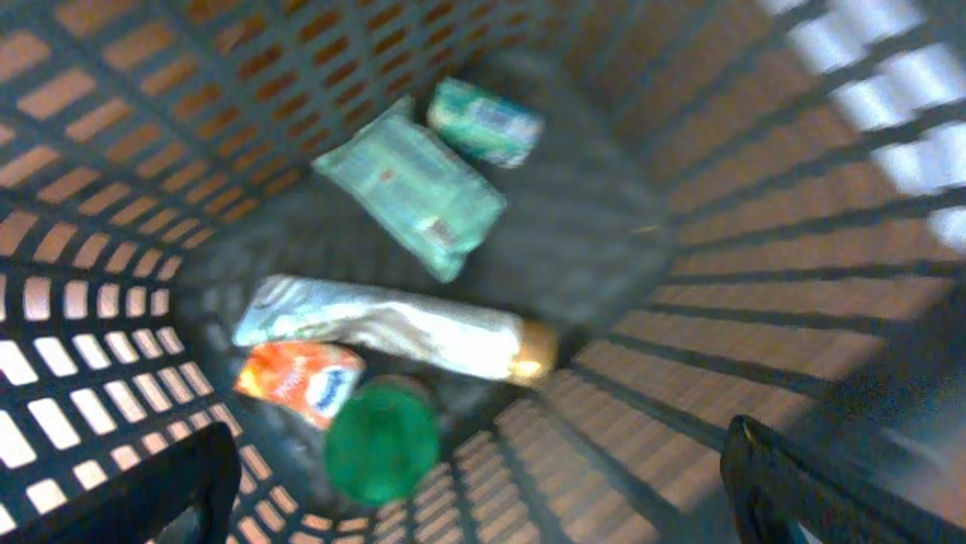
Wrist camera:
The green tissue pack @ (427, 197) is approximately 7.2 centimeters in width.
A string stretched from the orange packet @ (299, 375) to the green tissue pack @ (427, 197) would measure 15.3 centimeters.
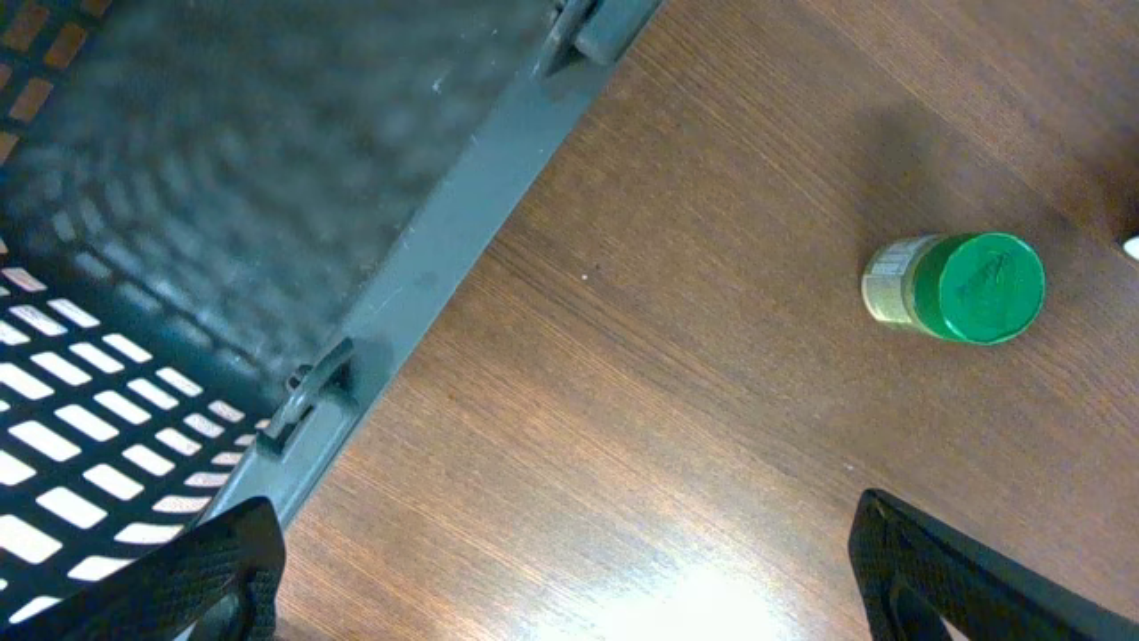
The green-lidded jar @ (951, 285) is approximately 6.3 centimeters in width.
